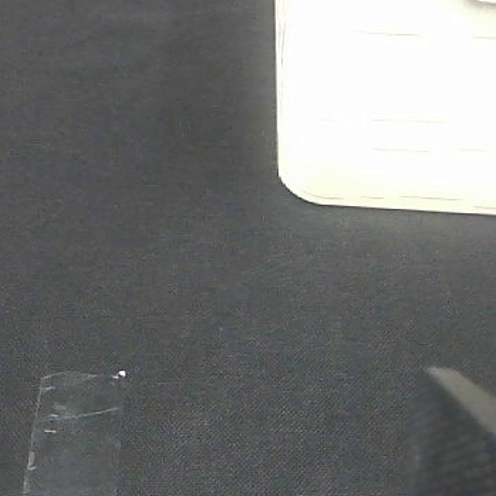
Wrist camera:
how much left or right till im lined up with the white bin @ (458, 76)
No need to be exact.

Probably 14 centimeters right.

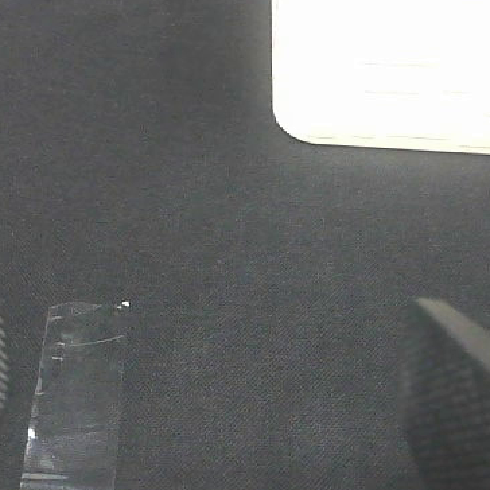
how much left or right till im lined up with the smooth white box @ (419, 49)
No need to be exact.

Probably 13 centimeters right.

